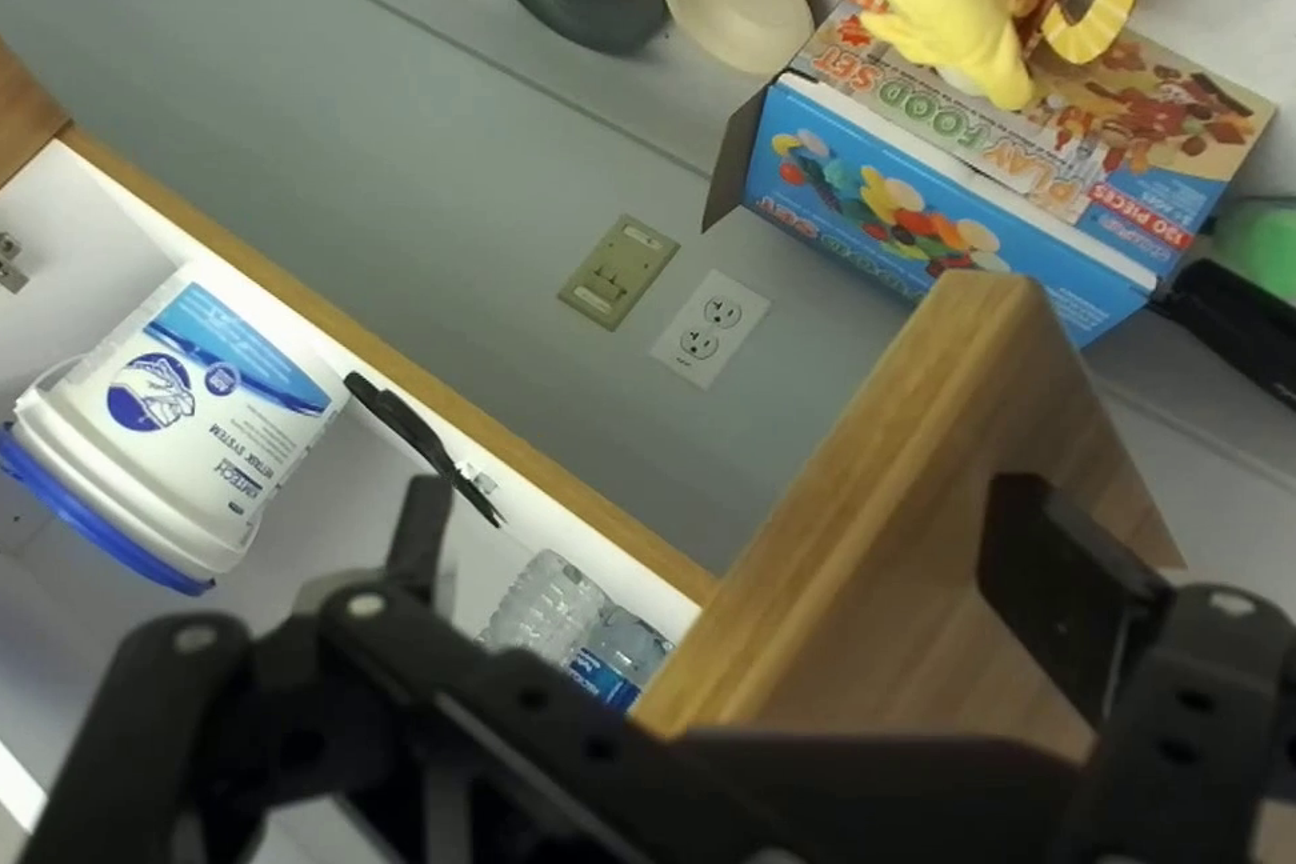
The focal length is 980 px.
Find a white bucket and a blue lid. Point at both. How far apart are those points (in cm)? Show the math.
White bucket: pixel (170, 428), depth ≈ 66.6 cm
Blue lid: pixel (15, 462), depth ≈ 65.5 cm
Difference across the image ≈ 10.2 cm
Depth difference = 66.6 − 65.5 = 1.1 cm
Distance = √(difference across the image² + depth difference²) = √(10.2² + 1.1²) = 10.3 cm
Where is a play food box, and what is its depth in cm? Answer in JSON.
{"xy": [1123, 152], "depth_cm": 64.7}
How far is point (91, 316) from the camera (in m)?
0.840
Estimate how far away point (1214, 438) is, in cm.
80.4
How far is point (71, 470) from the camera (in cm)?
65.0
